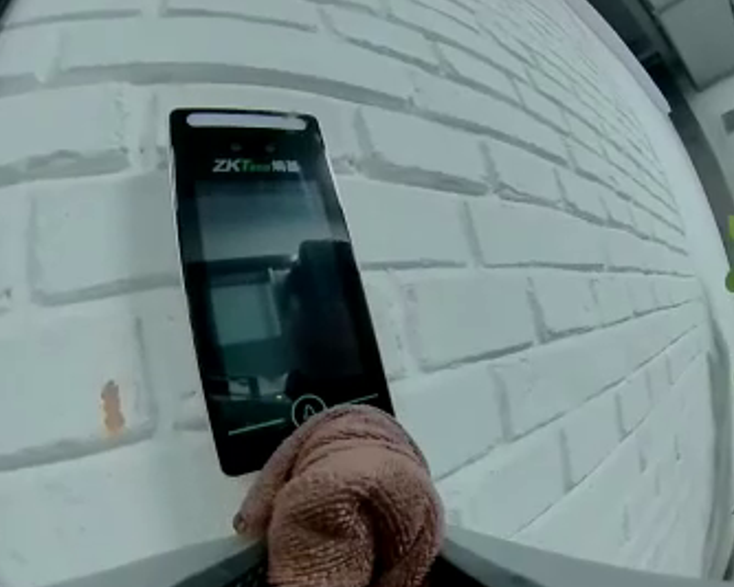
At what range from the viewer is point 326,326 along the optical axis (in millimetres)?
128

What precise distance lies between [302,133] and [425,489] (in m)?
0.16

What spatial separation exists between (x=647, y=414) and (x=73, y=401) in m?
0.54

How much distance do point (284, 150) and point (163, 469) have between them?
0.14 meters

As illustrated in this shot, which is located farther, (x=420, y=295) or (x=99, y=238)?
(x=420, y=295)

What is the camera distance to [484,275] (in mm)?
228

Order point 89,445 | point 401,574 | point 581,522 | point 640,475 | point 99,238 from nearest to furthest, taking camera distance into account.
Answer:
point 401,574 → point 89,445 → point 99,238 → point 581,522 → point 640,475

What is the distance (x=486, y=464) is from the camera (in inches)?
7.14

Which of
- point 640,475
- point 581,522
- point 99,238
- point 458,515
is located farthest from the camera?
point 640,475

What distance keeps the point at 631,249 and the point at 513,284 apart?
0.35 m

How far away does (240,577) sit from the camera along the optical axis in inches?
2.37

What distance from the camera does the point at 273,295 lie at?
12.2 cm

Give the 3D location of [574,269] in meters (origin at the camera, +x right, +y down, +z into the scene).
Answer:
(0.204, -0.031, 0.306)

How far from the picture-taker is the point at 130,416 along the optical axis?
0.345 ft

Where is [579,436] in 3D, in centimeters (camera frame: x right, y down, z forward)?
(18.6, 11.4, 24.1)

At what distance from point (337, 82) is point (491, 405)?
23.8cm

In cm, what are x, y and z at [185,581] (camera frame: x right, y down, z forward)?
(-4.3, 6.5, 5.2)

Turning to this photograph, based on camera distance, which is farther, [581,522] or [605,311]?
[605,311]

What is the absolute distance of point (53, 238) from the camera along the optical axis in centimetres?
11.1

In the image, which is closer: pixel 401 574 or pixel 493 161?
pixel 401 574

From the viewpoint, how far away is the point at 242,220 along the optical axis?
0.13 meters

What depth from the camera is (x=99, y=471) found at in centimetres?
9.2

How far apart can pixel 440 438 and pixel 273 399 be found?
0.348 feet
